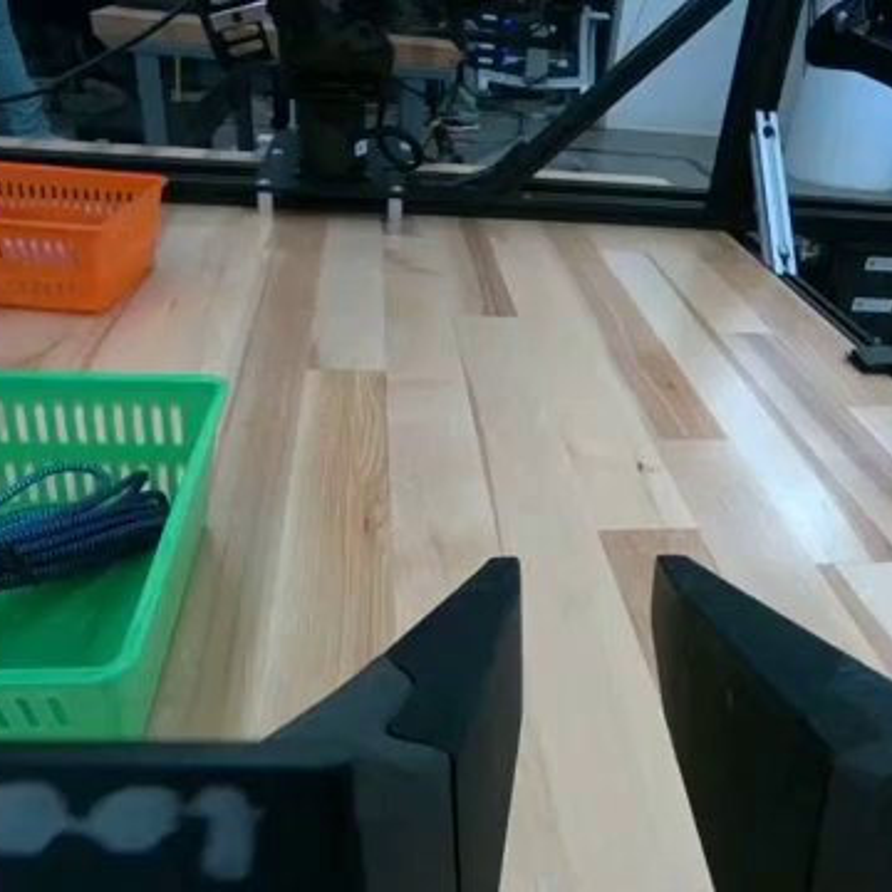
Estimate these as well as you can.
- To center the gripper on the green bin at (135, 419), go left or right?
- Hmm, left.
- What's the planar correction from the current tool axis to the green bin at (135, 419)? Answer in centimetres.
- Move the gripper 16.1 cm left and 3.8 cm down.
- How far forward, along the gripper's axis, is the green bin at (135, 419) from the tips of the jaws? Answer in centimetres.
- 19.7 cm or so.
